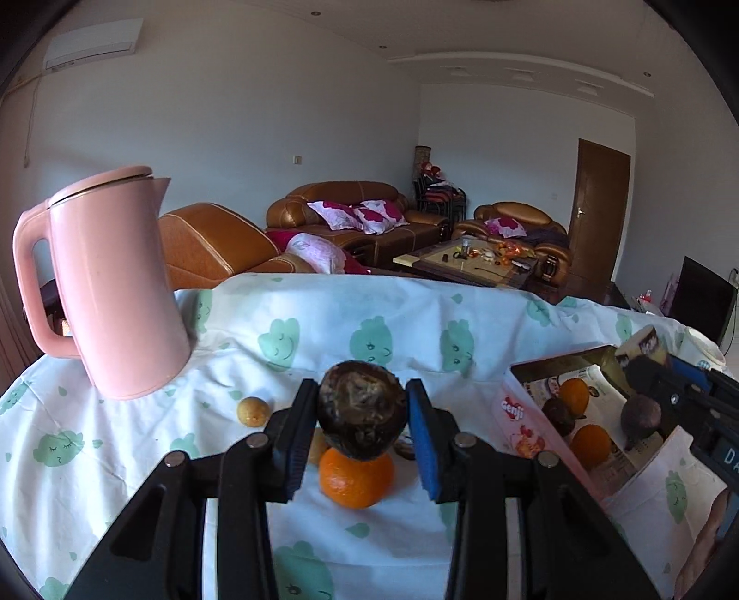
Against the small yellowish round fruit at 253,411, is the dark brown wrinkled fruit at 363,418 farther from or nearer to the camera? Reply farther or closer.
closer

Is the width of the dark brown wrinkled fruit at 363,418 too great for fingers that open to 20 mm?
yes

In the camera's frame, what displacement brings the small yellowish round fruit at 253,411 to where the large orange at 356,478 is? Give left/right, up/down and forward/back. I need it in mm. Roughly is fine.
right: 80 mm, then down: 19 mm, then back: 55 mm

